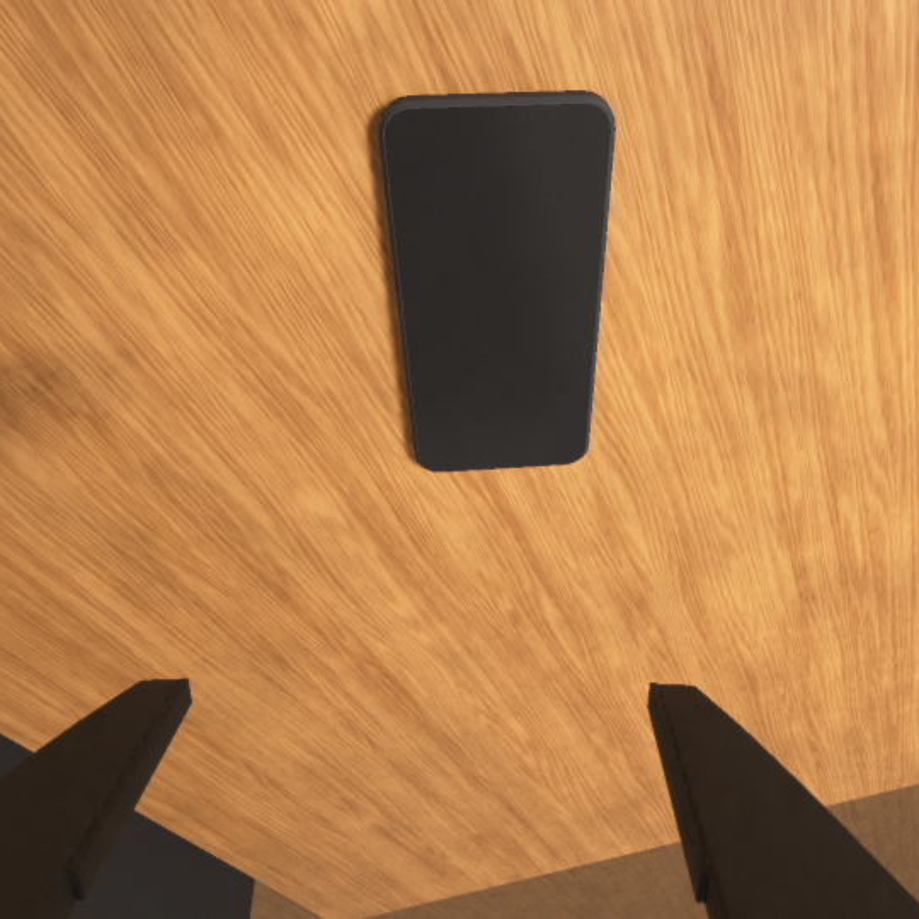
Is the phone @ x=499, y=269 less than 90 mm from the gripper's fingertips?
A. No
B. Yes
Answer:
A.
Is the point at x=511, y=632 less than 800 mm from the gripper's fingertips?
A. No
B. Yes
Answer:
B.
